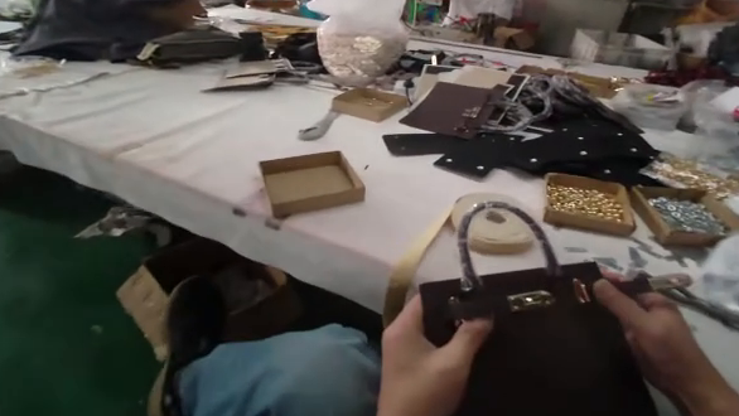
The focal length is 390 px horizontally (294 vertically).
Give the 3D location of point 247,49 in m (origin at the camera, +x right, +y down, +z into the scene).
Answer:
(-0.431, -0.727, 1.293)

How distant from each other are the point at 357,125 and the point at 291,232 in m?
0.420

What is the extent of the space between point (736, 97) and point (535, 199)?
85.3 centimetres

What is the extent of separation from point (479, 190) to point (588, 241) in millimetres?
200

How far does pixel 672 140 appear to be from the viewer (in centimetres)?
87.2

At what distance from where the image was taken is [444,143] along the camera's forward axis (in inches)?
33.00

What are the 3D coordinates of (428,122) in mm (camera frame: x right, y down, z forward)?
(144, -274, 909)

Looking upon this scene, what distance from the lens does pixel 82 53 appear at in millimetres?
1287

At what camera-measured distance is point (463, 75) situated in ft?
3.214

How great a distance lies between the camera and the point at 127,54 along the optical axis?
128.3 cm

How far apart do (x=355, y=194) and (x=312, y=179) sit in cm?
8.8

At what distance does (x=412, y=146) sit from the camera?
84.1cm

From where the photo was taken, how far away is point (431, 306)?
0.431 meters

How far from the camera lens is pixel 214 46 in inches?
49.26

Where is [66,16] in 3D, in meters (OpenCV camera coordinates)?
(-1.038, -0.860, 1.286)

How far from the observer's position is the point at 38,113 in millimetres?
995

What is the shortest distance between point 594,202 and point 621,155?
6.69 inches
